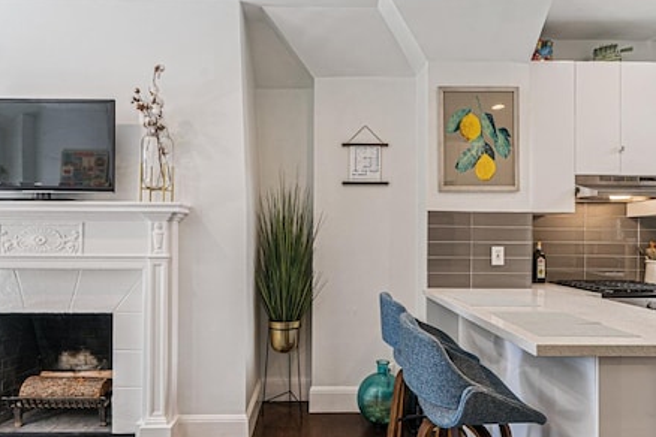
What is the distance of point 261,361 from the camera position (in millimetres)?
3543

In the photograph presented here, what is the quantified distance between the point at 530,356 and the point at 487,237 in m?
1.25

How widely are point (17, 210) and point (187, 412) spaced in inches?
57.0

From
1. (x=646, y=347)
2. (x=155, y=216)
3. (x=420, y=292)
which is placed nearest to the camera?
(x=646, y=347)

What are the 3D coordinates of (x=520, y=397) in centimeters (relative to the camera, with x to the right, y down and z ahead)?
(81, 76, 213)

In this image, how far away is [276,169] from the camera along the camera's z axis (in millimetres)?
3619

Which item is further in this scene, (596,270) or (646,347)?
(596,270)

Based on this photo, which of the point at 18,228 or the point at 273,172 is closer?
the point at 18,228

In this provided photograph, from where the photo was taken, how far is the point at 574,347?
148cm

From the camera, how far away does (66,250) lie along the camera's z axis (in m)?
2.75

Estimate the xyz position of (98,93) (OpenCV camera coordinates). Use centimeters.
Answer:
(-133, -72, 293)

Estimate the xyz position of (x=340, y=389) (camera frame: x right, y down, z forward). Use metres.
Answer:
(0.09, 1.16, 3.41)

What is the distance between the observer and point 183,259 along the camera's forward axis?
2892mm

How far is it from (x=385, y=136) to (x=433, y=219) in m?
0.70

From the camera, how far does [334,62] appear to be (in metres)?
3.40

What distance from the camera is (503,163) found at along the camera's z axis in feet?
10.3

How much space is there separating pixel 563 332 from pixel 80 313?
2520 mm

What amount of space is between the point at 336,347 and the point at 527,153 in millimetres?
1765

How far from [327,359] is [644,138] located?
245 centimetres

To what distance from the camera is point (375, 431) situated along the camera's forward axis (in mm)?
3057

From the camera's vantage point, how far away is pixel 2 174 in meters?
2.77

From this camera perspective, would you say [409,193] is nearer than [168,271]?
No

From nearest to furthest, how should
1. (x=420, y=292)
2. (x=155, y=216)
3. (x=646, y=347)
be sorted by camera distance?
(x=646, y=347), (x=155, y=216), (x=420, y=292)
